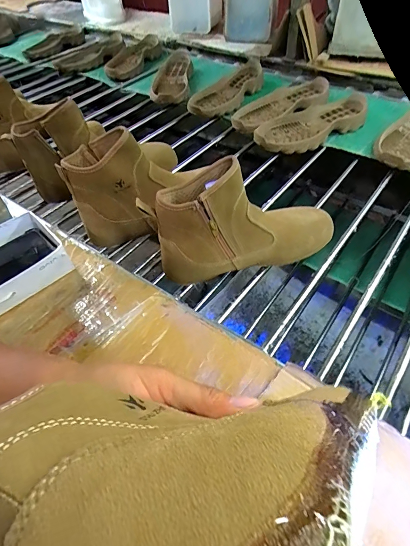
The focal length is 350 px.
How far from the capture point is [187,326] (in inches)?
16.20

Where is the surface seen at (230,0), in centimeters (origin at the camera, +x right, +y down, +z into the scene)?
(7.6, -80.1, 101.6)

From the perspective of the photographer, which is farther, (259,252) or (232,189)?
(259,252)

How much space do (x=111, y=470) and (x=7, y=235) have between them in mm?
465

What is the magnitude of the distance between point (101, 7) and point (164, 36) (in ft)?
0.987

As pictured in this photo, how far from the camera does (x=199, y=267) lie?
0.466m

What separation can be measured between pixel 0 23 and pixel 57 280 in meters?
1.064

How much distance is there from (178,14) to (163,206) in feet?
3.400

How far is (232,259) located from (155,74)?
76.3 cm

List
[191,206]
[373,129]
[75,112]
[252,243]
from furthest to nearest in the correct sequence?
[373,129] > [75,112] > [252,243] > [191,206]

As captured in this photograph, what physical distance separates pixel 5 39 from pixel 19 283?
1.107 meters

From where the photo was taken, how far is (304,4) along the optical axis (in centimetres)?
87.3

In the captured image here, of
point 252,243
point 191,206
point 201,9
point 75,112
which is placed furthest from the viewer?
point 201,9

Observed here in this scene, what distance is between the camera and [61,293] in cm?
45.9

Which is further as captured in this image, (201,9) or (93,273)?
(201,9)

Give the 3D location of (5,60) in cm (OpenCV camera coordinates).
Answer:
(-64.5, -68.8, 111.9)

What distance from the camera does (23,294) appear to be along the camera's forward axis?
1.450 feet

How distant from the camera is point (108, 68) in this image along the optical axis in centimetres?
98.3

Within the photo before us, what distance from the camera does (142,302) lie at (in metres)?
0.438

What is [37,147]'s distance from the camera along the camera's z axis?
1.638 ft

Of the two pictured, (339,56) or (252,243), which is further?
(339,56)

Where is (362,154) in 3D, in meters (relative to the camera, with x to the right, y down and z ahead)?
(0.319, -0.240, 0.699)

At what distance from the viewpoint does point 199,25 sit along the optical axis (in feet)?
3.702
